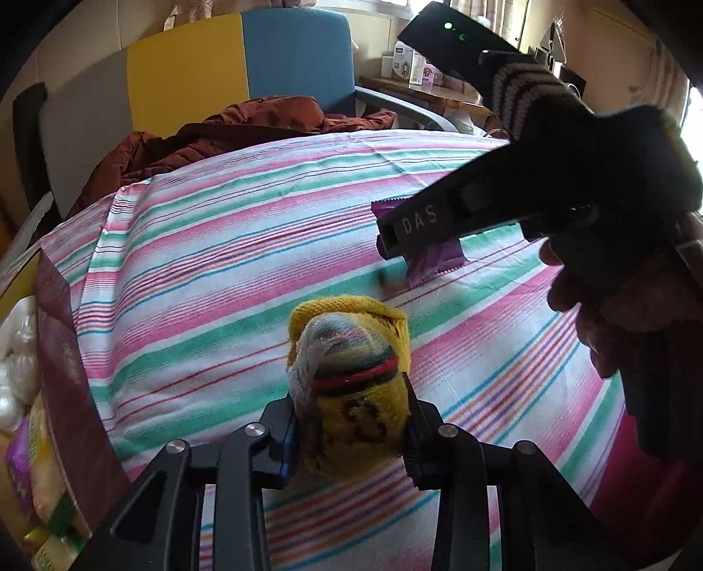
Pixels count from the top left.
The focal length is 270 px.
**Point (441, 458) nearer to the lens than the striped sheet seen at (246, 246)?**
yep

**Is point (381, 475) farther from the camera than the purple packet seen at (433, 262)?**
nope

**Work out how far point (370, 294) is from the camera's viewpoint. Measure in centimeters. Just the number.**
16.8

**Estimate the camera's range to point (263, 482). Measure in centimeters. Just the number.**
6.2

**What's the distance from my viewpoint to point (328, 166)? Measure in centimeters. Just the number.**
27.5

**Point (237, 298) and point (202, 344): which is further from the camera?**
point (237, 298)

